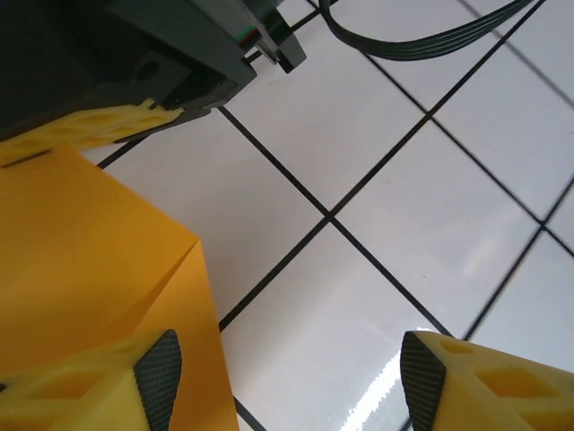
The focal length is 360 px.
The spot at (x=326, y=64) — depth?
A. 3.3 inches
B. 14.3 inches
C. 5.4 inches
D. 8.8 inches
D
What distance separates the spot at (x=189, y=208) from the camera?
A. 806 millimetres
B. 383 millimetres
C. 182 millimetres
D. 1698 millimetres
C
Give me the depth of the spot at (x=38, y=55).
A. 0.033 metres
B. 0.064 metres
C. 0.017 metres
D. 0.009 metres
B
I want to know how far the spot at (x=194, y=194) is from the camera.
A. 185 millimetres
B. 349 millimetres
A
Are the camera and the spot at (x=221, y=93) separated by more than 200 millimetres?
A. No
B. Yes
A
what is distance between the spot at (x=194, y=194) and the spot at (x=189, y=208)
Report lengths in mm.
8 millimetres
